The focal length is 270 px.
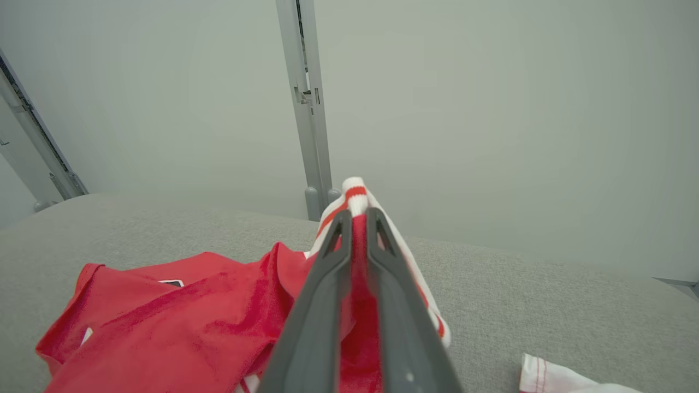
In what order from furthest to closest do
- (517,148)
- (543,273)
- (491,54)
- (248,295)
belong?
(517,148) → (491,54) → (543,273) → (248,295)

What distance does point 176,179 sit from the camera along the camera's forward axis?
35.09 inches

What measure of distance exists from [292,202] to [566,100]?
689 mm

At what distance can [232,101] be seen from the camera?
0.685 m

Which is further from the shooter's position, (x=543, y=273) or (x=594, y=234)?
(x=594, y=234)

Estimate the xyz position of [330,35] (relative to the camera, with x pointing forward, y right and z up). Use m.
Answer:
(0.544, -0.037, 0.325)

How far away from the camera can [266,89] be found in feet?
2.117

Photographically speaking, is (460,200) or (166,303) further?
(460,200)

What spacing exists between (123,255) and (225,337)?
0.908ft

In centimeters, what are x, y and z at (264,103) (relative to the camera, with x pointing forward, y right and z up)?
(66.7, -20.8, 22.7)

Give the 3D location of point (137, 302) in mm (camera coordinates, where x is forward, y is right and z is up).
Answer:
(256, -206, -105)

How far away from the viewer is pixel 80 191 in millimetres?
1050

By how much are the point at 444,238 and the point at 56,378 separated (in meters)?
0.721

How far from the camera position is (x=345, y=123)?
2.085 ft

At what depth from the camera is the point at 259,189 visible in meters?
0.819

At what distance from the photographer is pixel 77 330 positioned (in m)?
0.235

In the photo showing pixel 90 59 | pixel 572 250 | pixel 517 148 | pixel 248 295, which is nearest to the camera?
pixel 248 295

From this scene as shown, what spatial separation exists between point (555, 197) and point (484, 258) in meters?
0.382

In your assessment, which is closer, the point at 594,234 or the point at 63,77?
the point at 594,234

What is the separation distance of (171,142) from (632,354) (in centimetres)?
103.6

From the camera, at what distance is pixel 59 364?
212 mm

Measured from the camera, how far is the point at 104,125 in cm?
84.9

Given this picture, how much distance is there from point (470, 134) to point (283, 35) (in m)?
0.449
